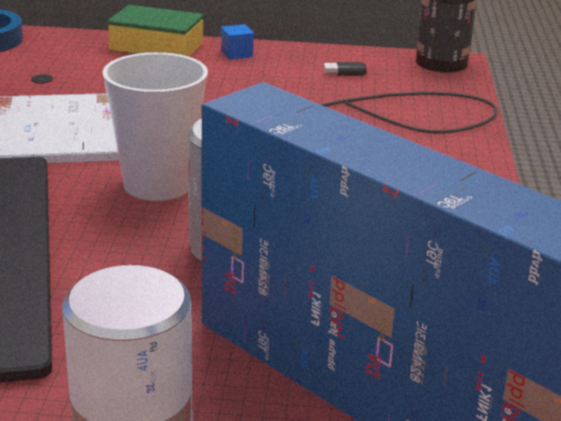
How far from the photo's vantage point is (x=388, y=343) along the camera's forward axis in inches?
24.74

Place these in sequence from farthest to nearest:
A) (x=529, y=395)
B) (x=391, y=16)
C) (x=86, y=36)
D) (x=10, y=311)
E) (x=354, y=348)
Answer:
(x=391, y=16) → (x=86, y=36) → (x=10, y=311) → (x=354, y=348) → (x=529, y=395)

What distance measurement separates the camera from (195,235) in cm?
82.6

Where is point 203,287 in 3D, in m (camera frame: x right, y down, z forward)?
(-0.055, 0.055, 0.746)

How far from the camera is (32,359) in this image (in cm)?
70.2

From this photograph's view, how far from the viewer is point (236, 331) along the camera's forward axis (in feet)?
2.414

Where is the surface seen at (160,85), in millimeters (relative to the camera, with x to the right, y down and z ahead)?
(-110, -115, 948)

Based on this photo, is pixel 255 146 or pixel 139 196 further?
pixel 139 196

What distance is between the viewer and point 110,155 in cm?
99.1

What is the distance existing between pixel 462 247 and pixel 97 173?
49.3 cm

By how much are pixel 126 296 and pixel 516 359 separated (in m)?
0.223

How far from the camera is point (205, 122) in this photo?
0.681 meters

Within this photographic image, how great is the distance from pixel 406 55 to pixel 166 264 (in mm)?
555

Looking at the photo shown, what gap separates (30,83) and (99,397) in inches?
25.19

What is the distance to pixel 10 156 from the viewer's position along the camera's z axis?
0.976m

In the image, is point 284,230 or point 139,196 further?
point 139,196

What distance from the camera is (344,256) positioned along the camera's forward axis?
630 millimetres
